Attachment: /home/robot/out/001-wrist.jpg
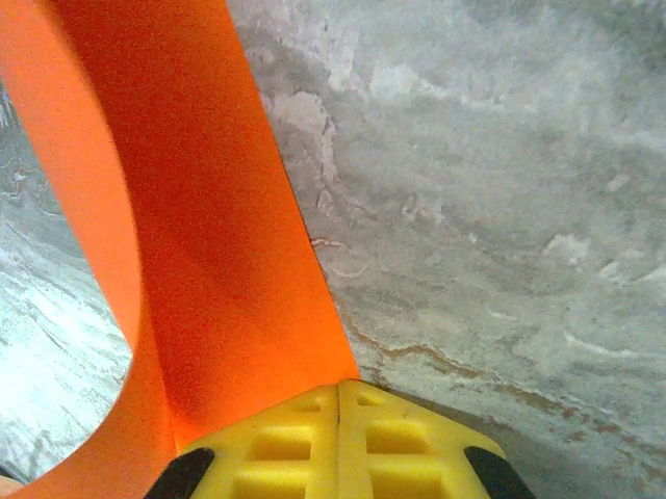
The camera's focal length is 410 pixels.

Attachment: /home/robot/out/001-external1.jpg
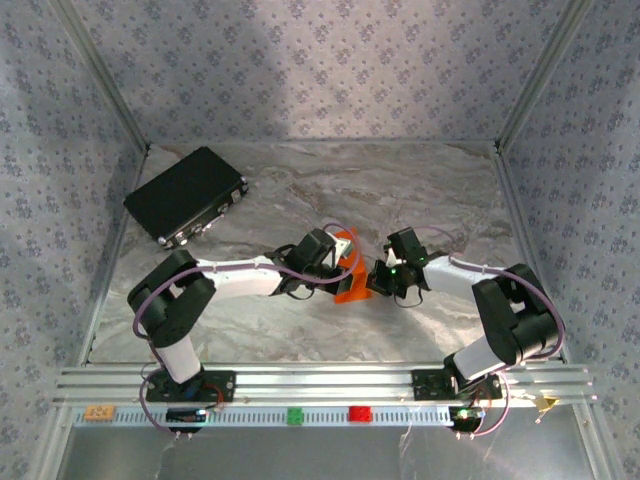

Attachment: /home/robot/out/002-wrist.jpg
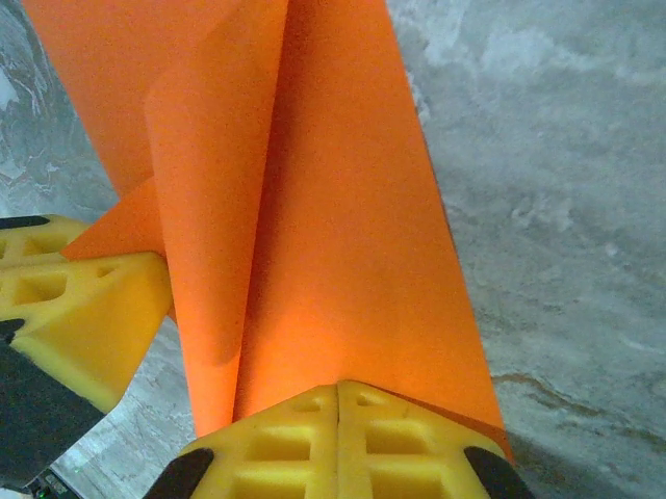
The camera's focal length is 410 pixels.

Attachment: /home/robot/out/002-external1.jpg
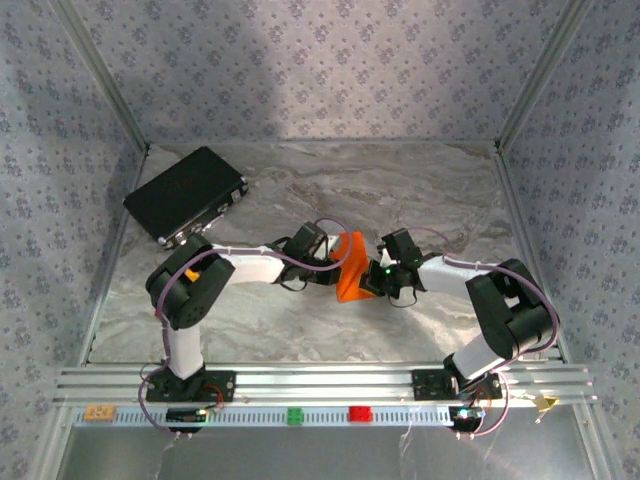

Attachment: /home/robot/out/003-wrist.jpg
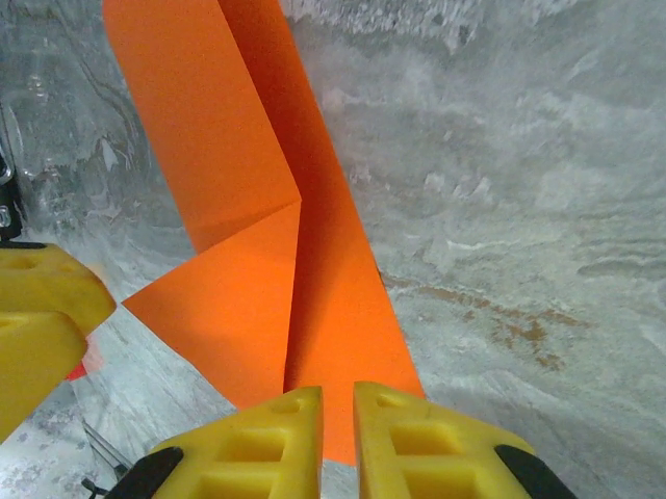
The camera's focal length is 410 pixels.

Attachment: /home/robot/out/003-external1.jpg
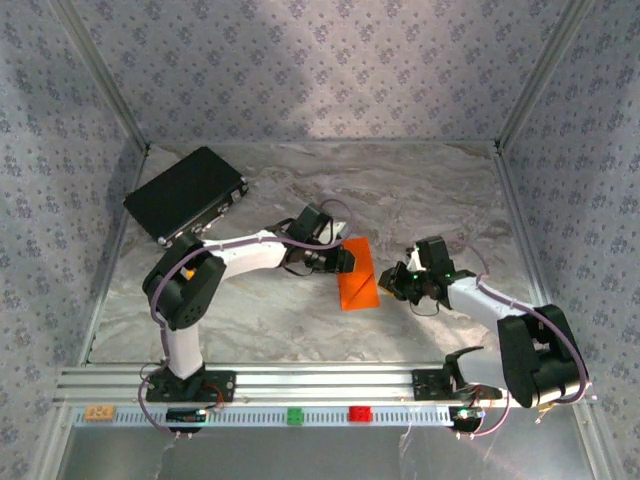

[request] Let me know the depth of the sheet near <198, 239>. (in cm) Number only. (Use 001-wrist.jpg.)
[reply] 9.6
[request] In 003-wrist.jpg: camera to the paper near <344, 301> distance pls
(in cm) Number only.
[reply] 12.7
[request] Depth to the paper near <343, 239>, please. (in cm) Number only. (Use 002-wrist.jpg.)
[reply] 7.6
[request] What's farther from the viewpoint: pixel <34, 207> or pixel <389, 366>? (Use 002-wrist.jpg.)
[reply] pixel <34, 207>
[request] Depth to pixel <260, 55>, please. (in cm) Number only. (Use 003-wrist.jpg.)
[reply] 12.2
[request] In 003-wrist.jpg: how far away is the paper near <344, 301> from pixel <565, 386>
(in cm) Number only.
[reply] 6.3
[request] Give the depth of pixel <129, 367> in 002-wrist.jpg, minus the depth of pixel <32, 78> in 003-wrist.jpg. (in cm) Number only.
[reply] -19.3
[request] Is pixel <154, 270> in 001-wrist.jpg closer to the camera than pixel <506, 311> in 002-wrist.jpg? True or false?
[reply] false
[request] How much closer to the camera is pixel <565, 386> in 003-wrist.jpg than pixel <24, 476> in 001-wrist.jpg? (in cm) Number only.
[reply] 28.9
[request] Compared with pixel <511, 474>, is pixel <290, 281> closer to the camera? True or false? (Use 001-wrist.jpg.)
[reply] false
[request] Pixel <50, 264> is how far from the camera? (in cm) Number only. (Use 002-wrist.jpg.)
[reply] 10.2
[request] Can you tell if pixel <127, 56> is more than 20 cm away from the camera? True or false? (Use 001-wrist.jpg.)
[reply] false
